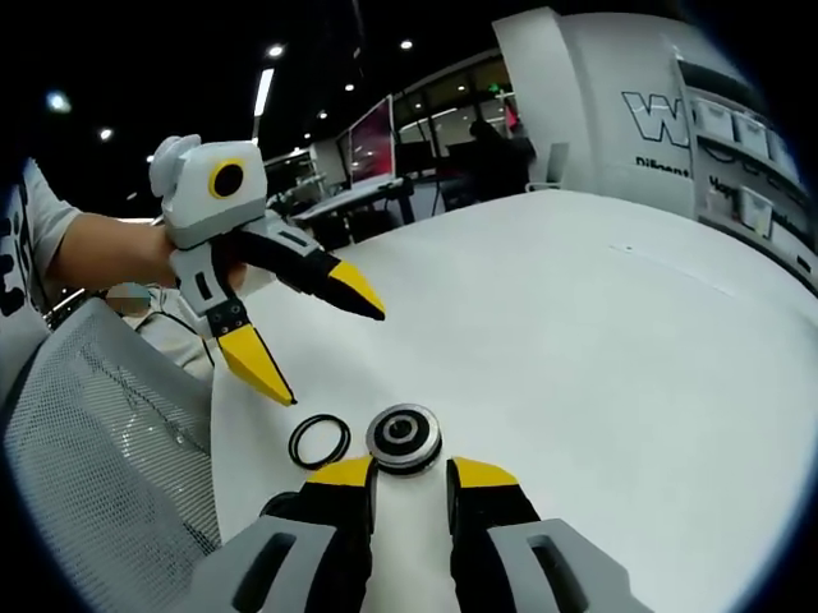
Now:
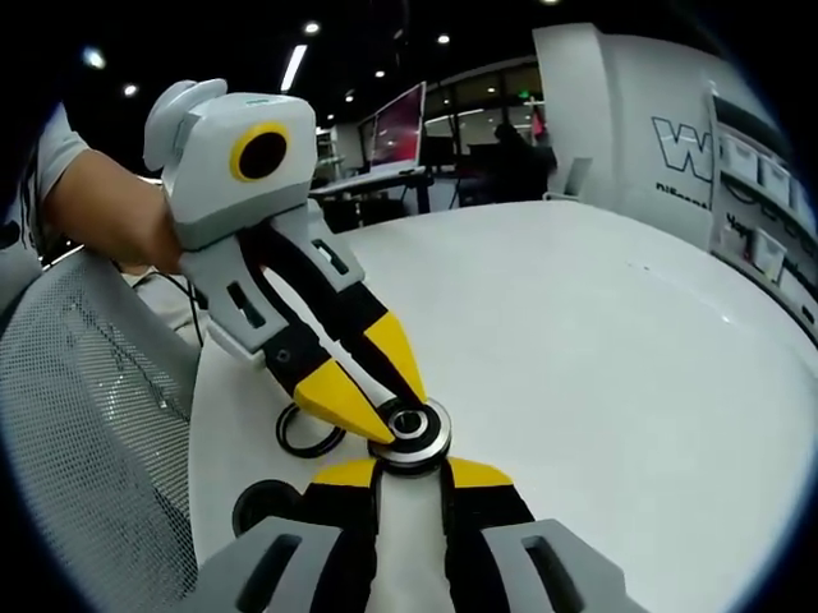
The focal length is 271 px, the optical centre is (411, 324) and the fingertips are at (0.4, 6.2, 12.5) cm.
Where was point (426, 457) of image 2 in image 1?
[418, 458]
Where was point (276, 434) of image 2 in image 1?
[289, 452]
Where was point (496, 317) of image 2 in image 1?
[482, 318]
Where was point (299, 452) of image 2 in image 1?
[311, 466]
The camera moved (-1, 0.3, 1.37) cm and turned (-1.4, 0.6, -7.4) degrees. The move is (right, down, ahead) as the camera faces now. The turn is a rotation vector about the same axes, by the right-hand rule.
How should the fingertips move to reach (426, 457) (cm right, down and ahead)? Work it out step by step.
Same point in image 1: (418, 458)
Lens distortion: too large to triangulate
Depth by eye ≈ 11.3 cm
Right of the camera ≈ 0.7 cm
Down from the camera ≈ 6.1 cm
From the fingertips = (right, down, depth) − fingertips = (0.7, 6.1, 11.3) − (0.4, 6.2, 12.5) = (0.3, -0.1, -1.2) cm
Between the fingers? yes
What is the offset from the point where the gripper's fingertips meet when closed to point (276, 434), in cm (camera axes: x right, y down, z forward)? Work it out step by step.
Same point in image 1: (289, 452)
Lens distortion: too large to triangulate
Depth by eye ≈ 14.2 cm
Right of the camera ≈ -8.3 cm
Down from the camera ≈ 6.8 cm
From the fingertips = (right, down, depth) − fingertips = (-8.3, 6.8, 14.2) − (0.4, 6.2, 12.5) = (-8.7, 0.6, 1.7) cm
Between the fingers? no
